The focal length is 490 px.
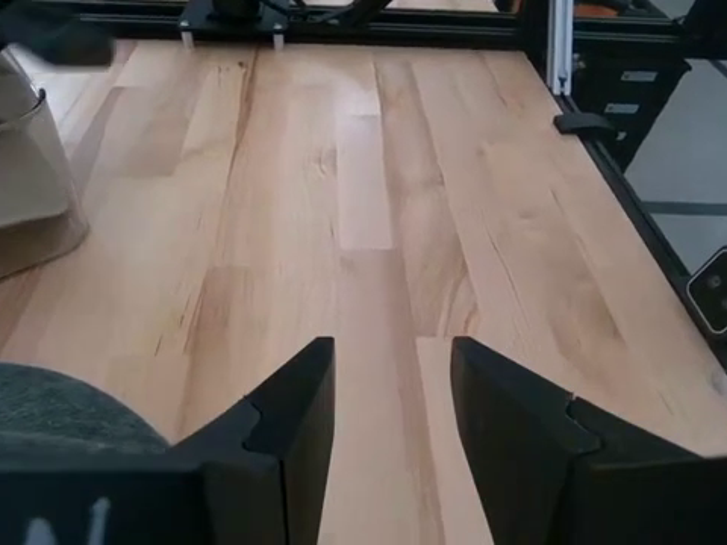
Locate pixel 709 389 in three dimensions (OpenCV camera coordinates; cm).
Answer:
(21.9, 7.4, 31.3)

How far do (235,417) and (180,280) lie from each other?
295mm

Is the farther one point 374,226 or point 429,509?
point 374,226

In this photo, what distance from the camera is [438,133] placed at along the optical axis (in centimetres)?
49.7

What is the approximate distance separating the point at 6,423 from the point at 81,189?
0.291 m

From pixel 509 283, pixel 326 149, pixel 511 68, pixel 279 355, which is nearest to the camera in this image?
pixel 279 355

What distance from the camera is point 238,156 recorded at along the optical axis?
44.6 centimetres

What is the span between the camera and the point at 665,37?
25.97 inches

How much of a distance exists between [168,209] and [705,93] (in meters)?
3.241

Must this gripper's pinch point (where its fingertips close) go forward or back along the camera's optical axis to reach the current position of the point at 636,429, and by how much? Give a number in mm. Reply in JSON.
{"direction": "back", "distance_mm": 44}

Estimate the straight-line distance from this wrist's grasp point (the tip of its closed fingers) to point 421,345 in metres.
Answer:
0.214

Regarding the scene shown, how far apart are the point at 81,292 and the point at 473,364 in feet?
1.047

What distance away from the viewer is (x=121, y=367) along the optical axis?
292 mm

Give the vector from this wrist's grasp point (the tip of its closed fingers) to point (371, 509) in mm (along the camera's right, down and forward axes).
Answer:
(-3, 101, 140)

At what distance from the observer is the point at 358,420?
0.282 metres

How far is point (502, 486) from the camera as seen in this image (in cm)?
7.9

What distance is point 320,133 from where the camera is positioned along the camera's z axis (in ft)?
1.579

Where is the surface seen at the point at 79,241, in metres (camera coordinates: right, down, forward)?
(-0.212, -0.023, 0.359)

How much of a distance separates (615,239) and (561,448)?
1.289 ft

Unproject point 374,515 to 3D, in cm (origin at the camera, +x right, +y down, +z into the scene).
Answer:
(0.6, 12.4, 24.8)

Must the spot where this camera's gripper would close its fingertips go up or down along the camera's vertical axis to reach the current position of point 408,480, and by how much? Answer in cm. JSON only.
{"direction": "down", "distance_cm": 9.1}

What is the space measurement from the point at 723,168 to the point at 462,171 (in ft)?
7.649

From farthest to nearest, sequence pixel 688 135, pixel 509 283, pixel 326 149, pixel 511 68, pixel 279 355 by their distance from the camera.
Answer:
pixel 688 135 → pixel 511 68 → pixel 326 149 → pixel 509 283 → pixel 279 355

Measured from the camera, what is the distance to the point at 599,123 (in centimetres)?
51.5

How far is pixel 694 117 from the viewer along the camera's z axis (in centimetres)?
252.3

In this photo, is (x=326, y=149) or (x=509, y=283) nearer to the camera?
(x=509, y=283)
